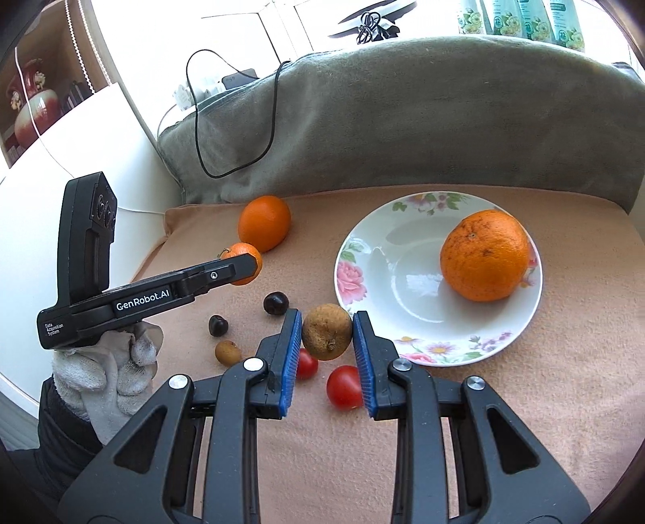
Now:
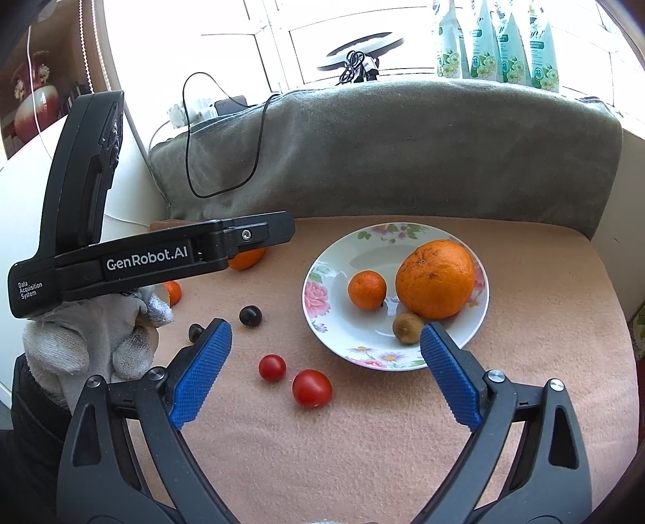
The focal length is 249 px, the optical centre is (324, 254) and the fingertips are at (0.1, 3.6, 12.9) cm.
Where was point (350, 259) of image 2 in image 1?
[386, 234]
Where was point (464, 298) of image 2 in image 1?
[519, 277]
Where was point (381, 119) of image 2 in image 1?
[410, 77]
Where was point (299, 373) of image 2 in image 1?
[334, 370]
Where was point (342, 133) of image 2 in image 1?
[366, 94]
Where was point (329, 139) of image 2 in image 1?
[353, 101]
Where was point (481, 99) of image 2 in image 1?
[516, 55]
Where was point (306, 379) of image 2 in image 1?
[342, 376]
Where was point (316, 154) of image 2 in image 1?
[339, 119]
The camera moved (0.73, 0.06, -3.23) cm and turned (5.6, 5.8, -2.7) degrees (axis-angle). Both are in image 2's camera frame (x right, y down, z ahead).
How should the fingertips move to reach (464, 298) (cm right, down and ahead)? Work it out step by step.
Same point in image 1: (519, 277)
Lens distortion: too large to triangulate
Depth ≈ 17.5 cm
Right of the camera ≈ 11.3 cm
Down from the camera ≈ 3.5 cm
From the fingertips = (right, down, depth) - fingertips = (11.3, 3.5, 17.5) - (0.1, 3.6, 12.9) = (11.2, -0.1, 4.6) cm
Between the fingers? no
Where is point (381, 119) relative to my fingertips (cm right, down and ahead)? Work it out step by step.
Same point in image 1: (410, 77)
Lens distortion: too large to triangulate
Depth ≈ 23.8 cm
Right of the camera ≈ 6.3 cm
Down from the camera ≈ -14.8 cm
From the fingertips = (right, down, depth) - fingertips = (6.3, -14.8, 23.8) - (0.1, 3.6, 12.9) = (6.2, -18.4, 10.9) cm
Between the fingers? no
